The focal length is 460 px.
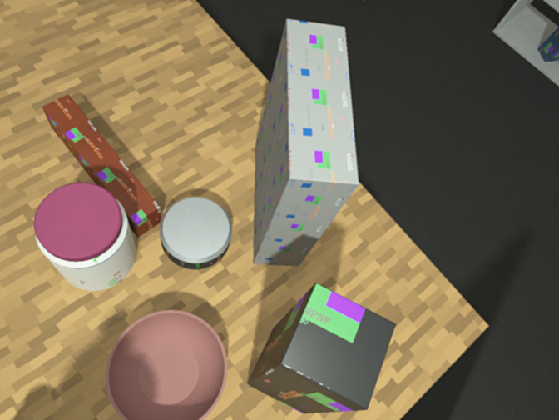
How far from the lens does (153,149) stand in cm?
60.9

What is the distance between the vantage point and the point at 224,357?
47.9 cm

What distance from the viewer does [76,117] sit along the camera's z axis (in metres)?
0.556

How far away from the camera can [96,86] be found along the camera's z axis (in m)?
0.633

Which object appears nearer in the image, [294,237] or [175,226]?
[294,237]

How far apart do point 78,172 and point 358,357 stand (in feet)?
1.383

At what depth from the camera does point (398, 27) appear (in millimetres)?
1953

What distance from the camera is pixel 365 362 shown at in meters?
0.341

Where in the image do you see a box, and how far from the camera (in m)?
(102, 163), 0.538 m

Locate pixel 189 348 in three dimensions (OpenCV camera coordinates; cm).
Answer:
(-10.1, 15.4, 51.0)

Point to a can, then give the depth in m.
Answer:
(195,232), 0.535 m

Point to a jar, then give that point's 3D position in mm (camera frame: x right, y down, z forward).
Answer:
(86, 236), at (-183, 25, 430)

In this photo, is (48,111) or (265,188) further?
(48,111)

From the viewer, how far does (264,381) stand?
1.410 ft

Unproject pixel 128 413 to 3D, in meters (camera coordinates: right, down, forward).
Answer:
(-0.149, 0.200, 0.450)

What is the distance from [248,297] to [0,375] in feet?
0.890

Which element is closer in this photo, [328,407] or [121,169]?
[328,407]

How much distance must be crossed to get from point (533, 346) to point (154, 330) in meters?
1.379

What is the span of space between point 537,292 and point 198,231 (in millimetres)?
1413

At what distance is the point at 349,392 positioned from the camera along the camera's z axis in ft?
1.081
